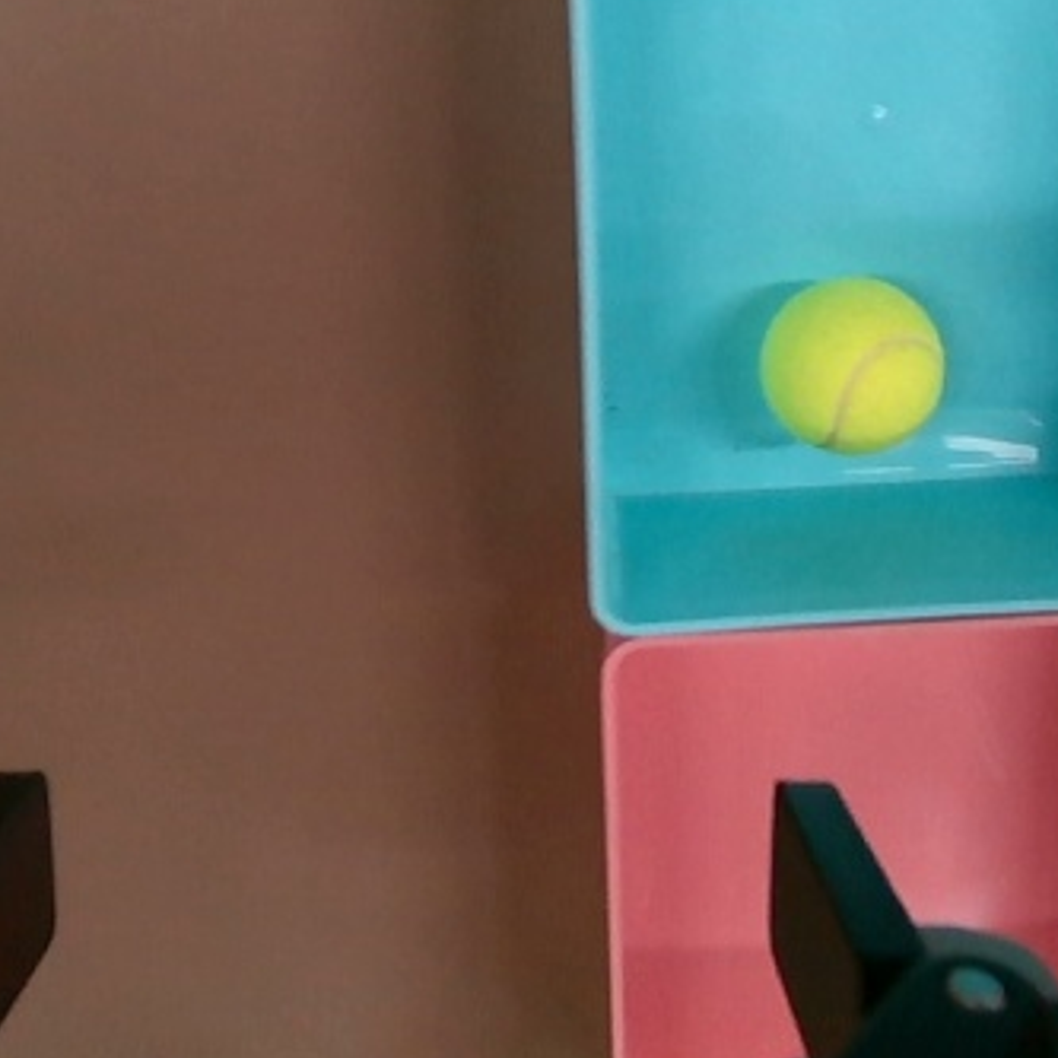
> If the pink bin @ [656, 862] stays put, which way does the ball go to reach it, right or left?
left
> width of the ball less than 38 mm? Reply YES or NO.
NO
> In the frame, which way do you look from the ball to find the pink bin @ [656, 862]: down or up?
down
